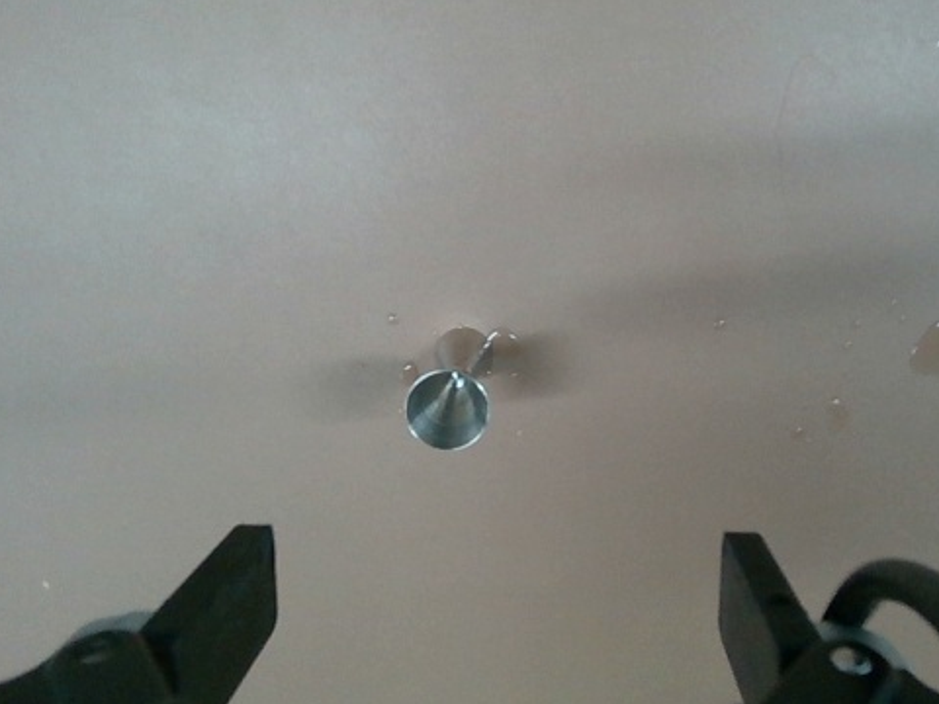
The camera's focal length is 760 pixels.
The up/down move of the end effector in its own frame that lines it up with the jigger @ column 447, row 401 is 32 mm down.
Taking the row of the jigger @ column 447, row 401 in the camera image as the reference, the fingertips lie below it.
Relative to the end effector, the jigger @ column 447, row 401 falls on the left.
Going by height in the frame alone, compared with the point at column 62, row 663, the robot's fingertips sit higher.
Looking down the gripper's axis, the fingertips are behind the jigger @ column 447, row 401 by 277 mm.
